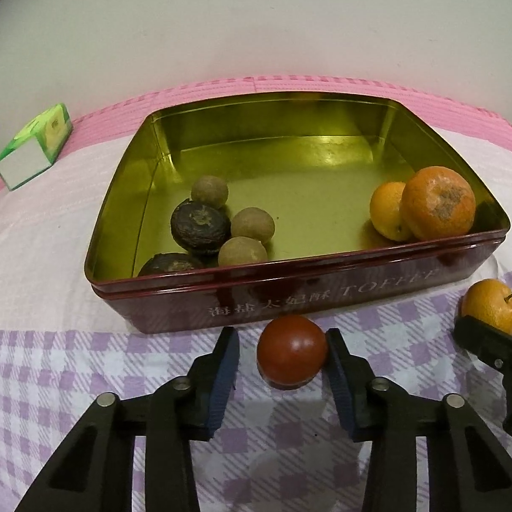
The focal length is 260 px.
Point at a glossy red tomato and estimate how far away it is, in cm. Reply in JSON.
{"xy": [291, 345], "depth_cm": 10.2}
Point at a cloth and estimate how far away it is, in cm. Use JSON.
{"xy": [298, 458], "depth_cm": 9.6}
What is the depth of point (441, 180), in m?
0.105
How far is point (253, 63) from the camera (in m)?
0.329
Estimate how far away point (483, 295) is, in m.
0.114
